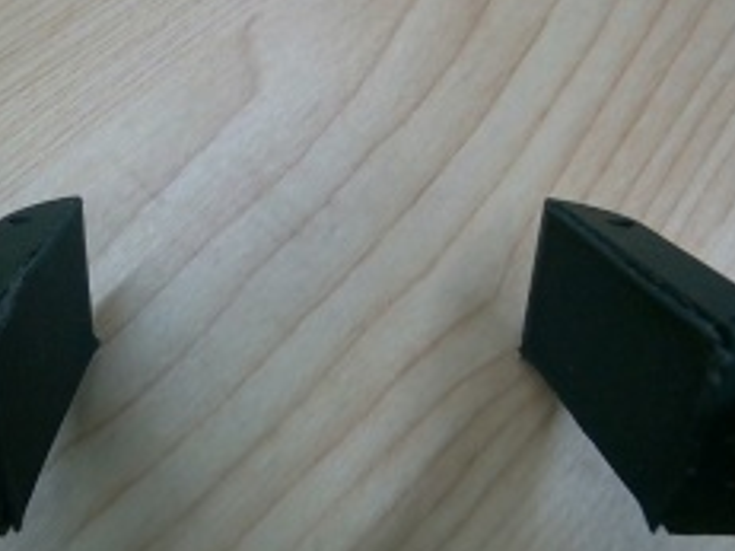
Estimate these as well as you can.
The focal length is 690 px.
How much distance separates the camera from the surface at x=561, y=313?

approximately 9.3cm

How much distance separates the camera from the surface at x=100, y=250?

approximately 10.8cm

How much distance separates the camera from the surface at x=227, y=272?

approximately 10.9cm

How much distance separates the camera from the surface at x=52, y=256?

approximately 7.5cm

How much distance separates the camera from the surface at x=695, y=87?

approximately 13.8cm

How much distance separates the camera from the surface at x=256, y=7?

approximately 13.2cm

